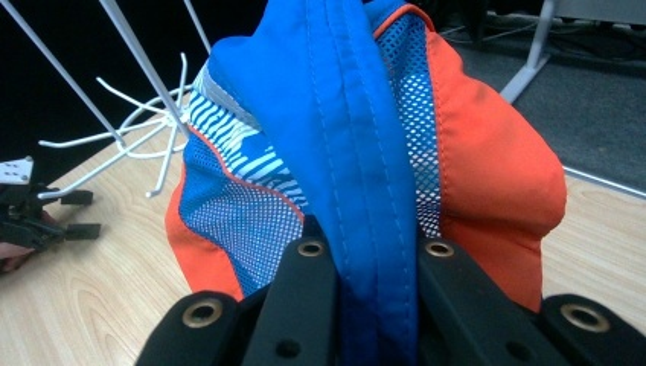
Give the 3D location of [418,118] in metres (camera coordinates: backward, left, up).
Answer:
(-0.098, -0.029, 0.019)

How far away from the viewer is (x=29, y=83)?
0.898 meters

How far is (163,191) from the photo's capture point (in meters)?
0.521

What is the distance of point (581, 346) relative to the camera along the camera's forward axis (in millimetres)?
51

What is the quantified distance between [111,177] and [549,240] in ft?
2.137

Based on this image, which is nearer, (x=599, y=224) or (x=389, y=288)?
(x=389, y=288)

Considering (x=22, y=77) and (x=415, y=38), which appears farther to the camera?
(x=22, y=77)

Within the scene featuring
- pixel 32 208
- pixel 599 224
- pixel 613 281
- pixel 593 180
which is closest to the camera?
pixel 613 281

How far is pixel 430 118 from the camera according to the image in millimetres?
98

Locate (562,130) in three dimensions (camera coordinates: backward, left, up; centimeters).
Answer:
(-126.7, -92.8, 20.1)

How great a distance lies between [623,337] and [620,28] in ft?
7.225

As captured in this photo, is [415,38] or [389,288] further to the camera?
[415,38]

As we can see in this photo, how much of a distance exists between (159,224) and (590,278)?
1.702 feet

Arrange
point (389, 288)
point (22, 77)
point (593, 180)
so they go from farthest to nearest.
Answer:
point (593, 180), point (22, 77), point (389, 288)

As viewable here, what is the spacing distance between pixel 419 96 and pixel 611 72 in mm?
1873

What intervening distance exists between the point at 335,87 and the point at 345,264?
0.140 ft

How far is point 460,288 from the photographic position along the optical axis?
0.205 feet

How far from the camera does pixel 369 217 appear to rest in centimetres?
7.5

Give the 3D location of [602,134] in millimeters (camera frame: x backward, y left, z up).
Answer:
(-1216, -1037, 176)

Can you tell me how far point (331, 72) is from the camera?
0.084m

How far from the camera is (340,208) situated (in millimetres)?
76

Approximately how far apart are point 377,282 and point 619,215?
41.5cm

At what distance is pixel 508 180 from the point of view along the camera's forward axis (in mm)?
94
